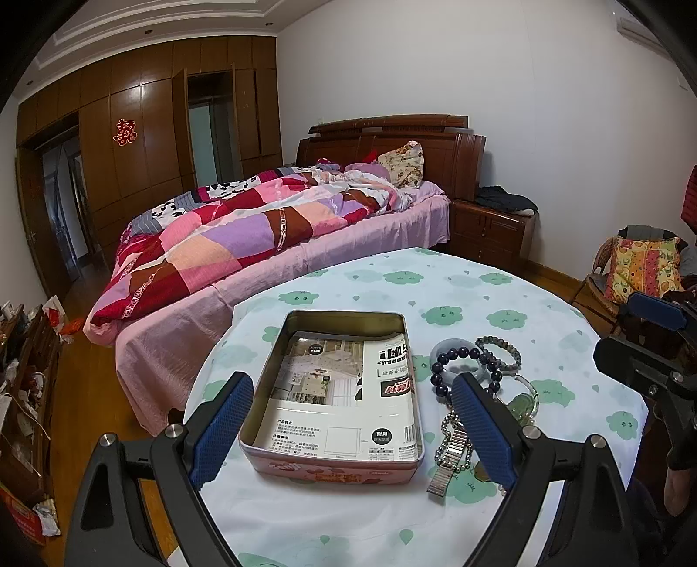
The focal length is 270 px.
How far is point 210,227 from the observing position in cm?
90.5

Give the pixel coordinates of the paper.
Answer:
[344, 392]

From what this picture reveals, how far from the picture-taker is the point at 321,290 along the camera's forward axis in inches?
17.95

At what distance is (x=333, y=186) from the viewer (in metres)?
1.413

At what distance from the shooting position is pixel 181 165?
2299mm

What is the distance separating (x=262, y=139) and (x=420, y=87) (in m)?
2.156

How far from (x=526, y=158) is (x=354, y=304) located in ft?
5.847

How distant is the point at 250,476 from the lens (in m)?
0.190

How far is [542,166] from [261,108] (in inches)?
125.50

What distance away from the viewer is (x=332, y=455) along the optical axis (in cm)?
21.4

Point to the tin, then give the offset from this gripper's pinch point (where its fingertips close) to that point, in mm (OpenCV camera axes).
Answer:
(330,462), offset (-15, 83, 39)

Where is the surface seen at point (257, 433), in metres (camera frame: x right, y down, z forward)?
(-0.092, 0.130, 0.228)

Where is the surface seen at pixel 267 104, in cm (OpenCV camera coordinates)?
(-108.8, -254.3, 268.1)

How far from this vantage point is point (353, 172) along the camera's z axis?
1.520 metres

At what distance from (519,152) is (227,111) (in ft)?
10.540

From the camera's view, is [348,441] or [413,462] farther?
[348,441]

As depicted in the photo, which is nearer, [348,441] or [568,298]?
[348,441]

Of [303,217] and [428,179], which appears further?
[428,179]

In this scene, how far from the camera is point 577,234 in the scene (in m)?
1.287
